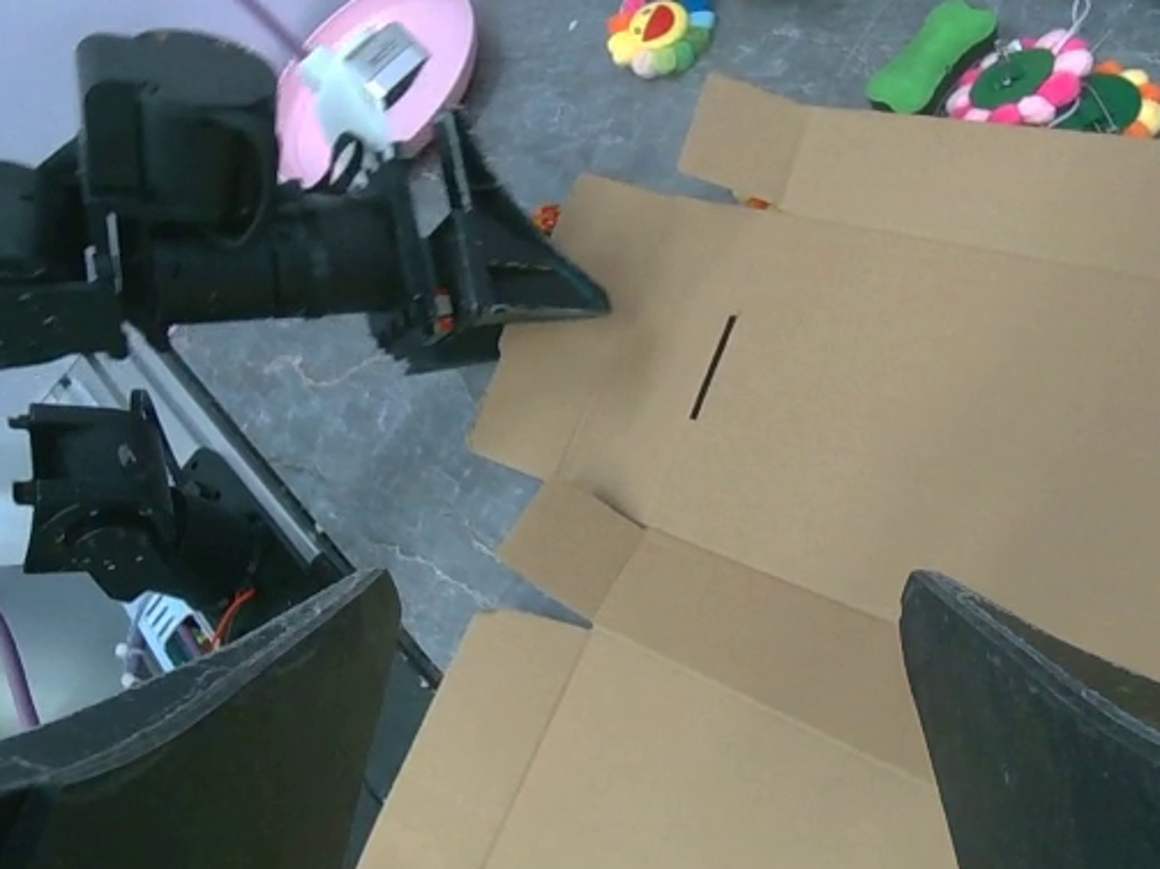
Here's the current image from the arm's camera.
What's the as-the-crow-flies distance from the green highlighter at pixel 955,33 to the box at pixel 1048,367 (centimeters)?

The distance is about 20 centimeters.

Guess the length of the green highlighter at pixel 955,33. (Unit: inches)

3 inches end to end.

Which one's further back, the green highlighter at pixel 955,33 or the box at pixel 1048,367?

The green highlighter is the farther one.

